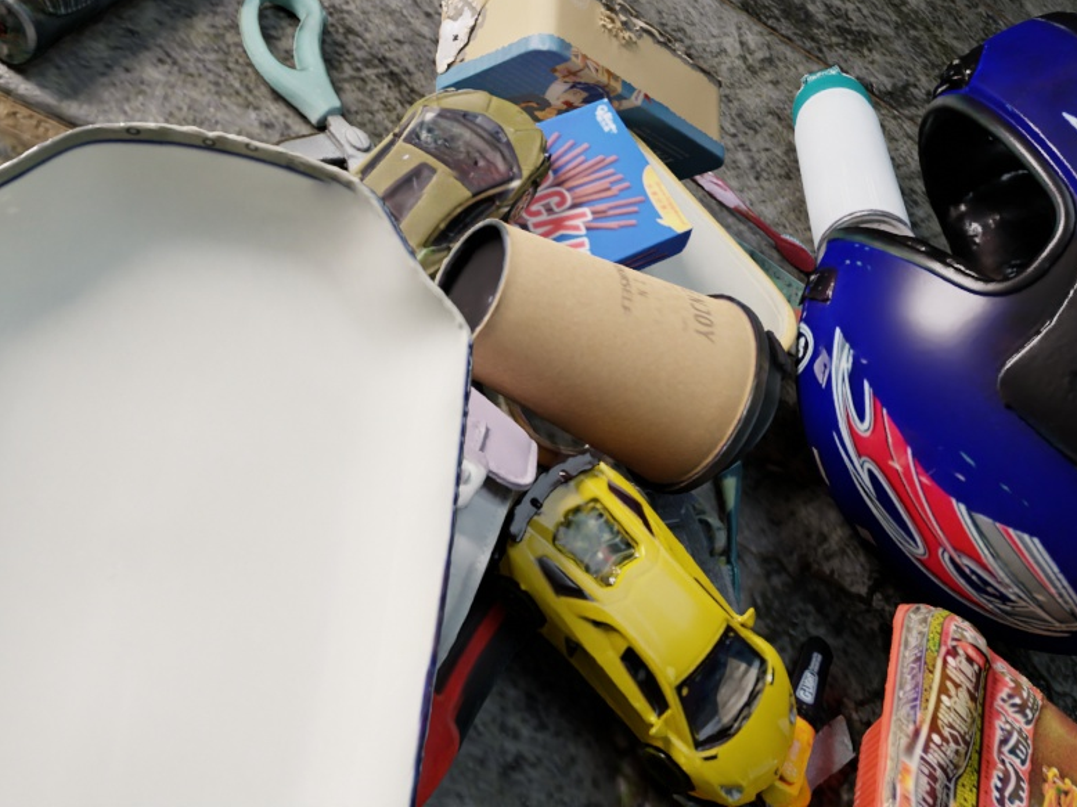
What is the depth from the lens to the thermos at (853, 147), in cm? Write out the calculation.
Edges: (834, 66), (864, 225)
Physical span across the view ~ 11.8 cm
Span in pixels = sqrt((864 - 834)**2 + (225 - 66)**2) = 162 px
Focal length ~ 1270 px
Depth = focal length * physical span / span in pixels = 1270 * 11.8 / 162 = 92.5 cm
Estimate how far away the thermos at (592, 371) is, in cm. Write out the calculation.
Edges: (453, 248), (763, 435)
Physical span across the view ~ 15.3 cm
Span in pixels = sqrt((763 - 453)**2 + (435 - 248)**2) = 362 px
Depth = focal length * physical span / span in pixels = 1270 * 15.3 / 362 = 53.7 cm
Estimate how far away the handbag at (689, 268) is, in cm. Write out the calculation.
Edges: (566, 114), (563, 454)
Physical span across the view ~ 17.3 cm
Span in pixels = sqrt((566 - 563)**2 + (454 - 114)**2) = 340 px
Depth = focal length * physical span / span in pixels = 1270 * 17.3 / 340 = 64.6 cm
